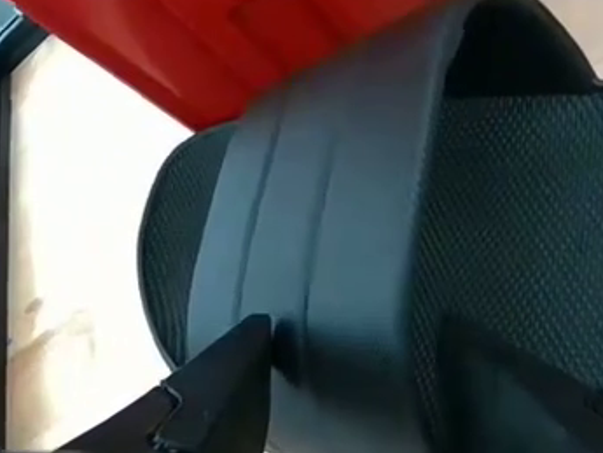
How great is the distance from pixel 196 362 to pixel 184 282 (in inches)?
3.23

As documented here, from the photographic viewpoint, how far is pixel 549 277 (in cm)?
11.9

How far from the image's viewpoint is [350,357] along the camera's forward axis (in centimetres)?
9.2

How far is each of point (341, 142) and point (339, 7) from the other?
0.270 ft

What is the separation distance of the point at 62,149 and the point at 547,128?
0.873 feet

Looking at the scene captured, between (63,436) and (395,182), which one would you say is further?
(63,436)

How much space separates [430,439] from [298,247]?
0.040 m

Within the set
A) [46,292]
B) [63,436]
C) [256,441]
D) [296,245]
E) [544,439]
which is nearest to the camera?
[544,439]

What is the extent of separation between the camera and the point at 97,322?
0.772ft

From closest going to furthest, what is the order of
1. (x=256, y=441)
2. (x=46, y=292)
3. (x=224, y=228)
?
(x=256, y=441) < (x=224, y=228) < (x=46, y=292)

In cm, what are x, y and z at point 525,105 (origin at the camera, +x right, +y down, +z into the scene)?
(5.2, -2.8, 13.2)

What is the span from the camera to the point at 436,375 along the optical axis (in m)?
0.090

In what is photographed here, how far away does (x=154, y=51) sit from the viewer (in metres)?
0.166

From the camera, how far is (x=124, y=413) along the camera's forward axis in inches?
2.53

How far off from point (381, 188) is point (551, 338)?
2.03 inches

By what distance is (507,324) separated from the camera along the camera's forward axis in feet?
0.389

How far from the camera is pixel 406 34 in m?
0.105

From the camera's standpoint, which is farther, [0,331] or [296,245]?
[0,331]

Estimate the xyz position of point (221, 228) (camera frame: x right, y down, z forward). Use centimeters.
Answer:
(-1.8, 0.0, 12.8)

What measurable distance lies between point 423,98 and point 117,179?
0.209 metres

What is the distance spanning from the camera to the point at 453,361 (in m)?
0.085

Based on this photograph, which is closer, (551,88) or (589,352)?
(589,352)

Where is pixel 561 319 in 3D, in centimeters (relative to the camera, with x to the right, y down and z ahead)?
(5.3, 1.9, 11.5)
